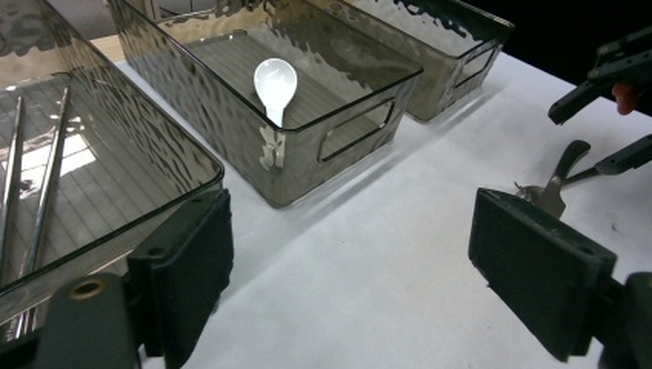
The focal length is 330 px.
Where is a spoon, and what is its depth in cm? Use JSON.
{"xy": [274, 74], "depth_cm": 33.1}
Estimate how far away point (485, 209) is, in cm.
9.1
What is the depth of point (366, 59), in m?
0.310
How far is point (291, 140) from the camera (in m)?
0.198
